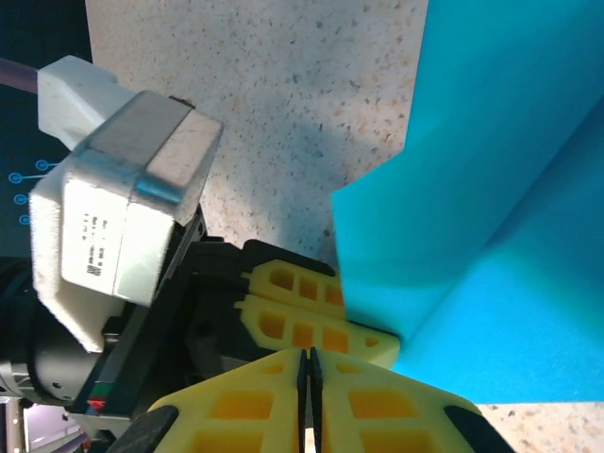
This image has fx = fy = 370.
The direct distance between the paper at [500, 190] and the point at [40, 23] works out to 26.8 inches.
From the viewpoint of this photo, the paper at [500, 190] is 4.0 inches away.
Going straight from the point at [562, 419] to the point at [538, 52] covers 4.0 inches.
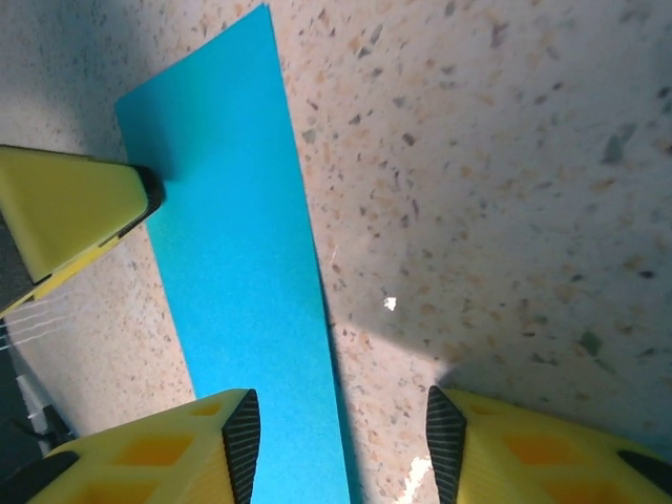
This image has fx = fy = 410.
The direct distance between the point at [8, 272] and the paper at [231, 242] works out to 2.3 inches.
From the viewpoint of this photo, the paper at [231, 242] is 5.2 inches away.
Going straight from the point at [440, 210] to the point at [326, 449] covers 3.5 inches.
